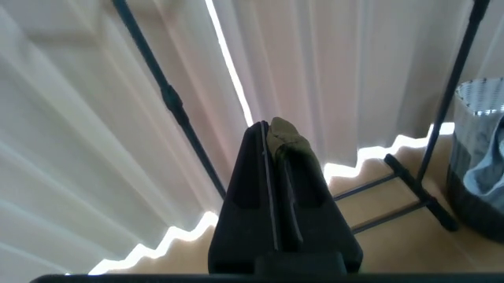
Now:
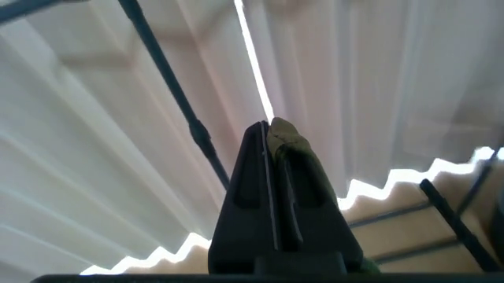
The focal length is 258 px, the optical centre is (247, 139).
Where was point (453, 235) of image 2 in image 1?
[416, 200]
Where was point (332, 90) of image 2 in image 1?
[295, 64]
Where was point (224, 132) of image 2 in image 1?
[197, 113]
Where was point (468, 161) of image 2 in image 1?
[426, 135]
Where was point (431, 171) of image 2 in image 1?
[394, 147]
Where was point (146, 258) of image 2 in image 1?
[124, 258]
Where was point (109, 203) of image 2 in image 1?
[83, 197]
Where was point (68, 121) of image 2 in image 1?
[36, 106]
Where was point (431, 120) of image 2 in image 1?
[387, 94]
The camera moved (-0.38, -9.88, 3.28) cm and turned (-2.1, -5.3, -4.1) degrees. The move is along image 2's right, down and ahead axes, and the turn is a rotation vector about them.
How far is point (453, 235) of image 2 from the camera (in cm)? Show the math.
Same point in image 1: (416, 200)
Lens distortion: too large to triangulate
Estimated depth ≈ 95.8 cm
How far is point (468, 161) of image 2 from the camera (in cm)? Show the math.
Same point in image 1: (426, 135)
Lens distortion: too large to triangulate
Estimated depth ≈ 108.1 cm
